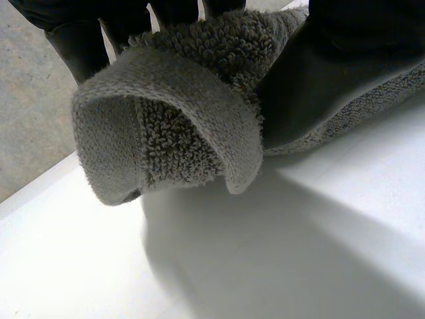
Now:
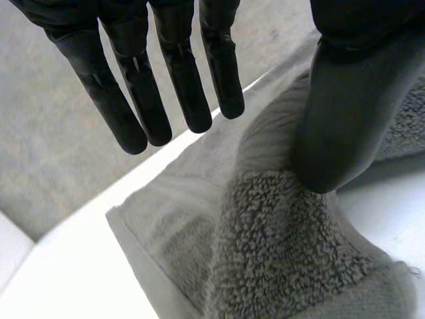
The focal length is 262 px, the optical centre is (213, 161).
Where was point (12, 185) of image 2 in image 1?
out of view
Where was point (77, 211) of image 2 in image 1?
[18, 191]
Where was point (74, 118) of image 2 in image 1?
[5, 90]
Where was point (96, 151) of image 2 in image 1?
[36, 127]
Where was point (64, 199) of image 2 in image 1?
[2, 178]
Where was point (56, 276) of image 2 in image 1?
out of view
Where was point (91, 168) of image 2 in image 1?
[32, 146]
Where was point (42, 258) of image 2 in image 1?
out of view
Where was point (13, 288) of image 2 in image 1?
out of view
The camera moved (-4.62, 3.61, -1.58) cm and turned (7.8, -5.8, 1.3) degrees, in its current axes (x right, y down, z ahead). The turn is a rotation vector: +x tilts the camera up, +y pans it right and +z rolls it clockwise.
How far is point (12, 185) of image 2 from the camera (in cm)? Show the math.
In image 1: out of view, so can't triangulate
Estimated depth: about 55.1 cm
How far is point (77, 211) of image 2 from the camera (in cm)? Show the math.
In image 1: (18, 191)
Lens distortion: small
Corrected for the turn = (18, 191) rotated by (-7.8, 5.8, -1.3) degrees = (53, 229)
Disparity in x = 53 - 77 = -24 px
Pixels from centre = 53 - 213 = -160 px
Depth = (focal length * move right - pixels from centre * move ahead) / disparity = (262 * (-4.62) - (-160) * (-1.58)) / (-24) = (-1210.44 - 252.8) / (-24) = -1463.24 / (-24) = 61.0 cm
